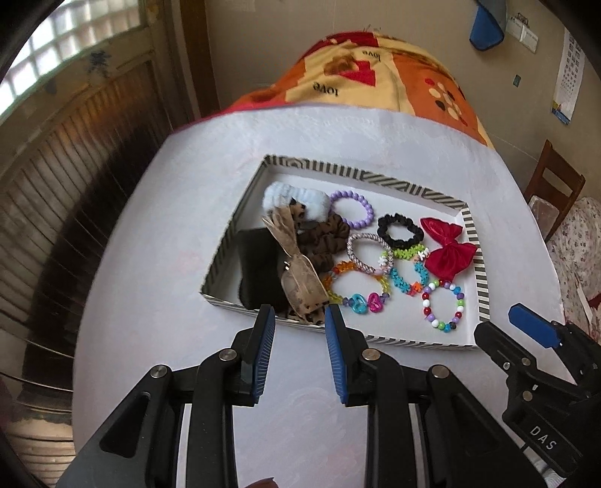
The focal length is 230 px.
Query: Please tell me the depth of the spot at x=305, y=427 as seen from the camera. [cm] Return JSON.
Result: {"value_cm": 18.0}
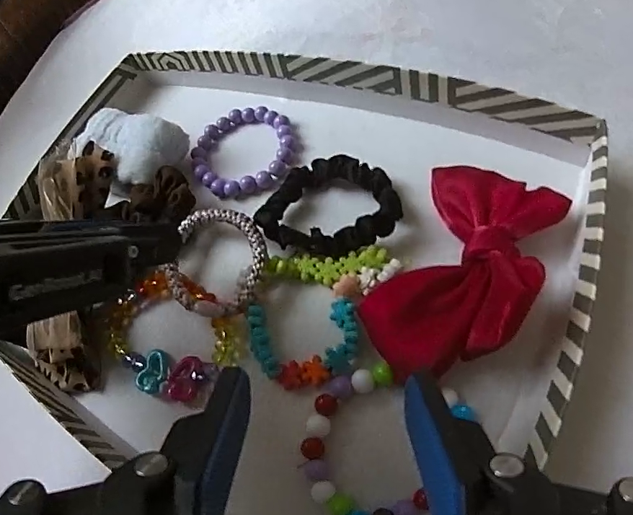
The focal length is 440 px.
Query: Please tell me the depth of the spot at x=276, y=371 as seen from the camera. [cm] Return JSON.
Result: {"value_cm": 18.4}
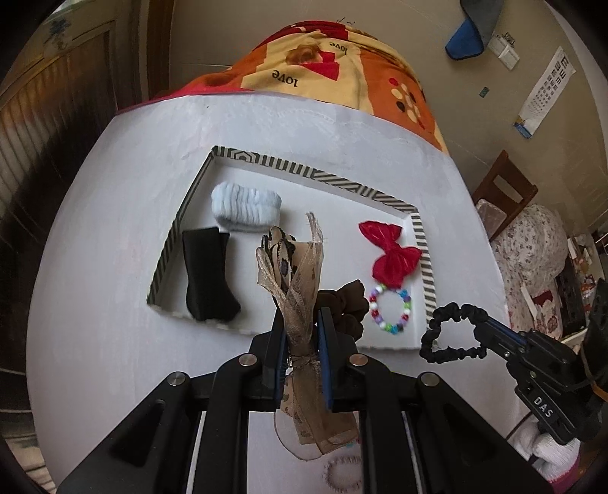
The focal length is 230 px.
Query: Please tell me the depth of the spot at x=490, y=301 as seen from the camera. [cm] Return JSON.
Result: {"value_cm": 37.3}
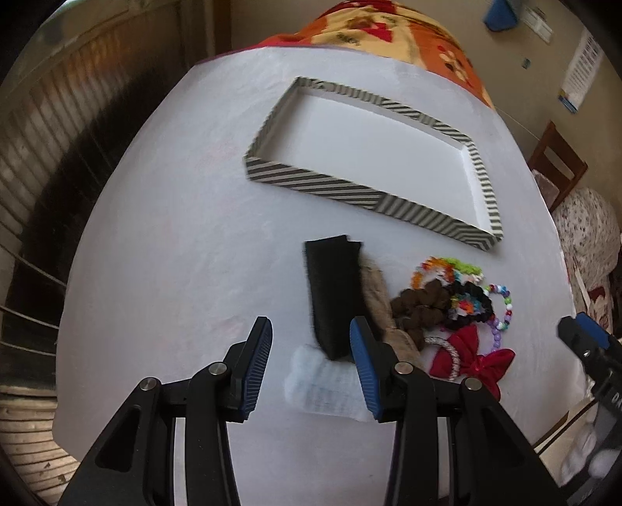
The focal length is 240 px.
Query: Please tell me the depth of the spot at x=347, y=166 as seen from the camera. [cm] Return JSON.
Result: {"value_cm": 28.7}
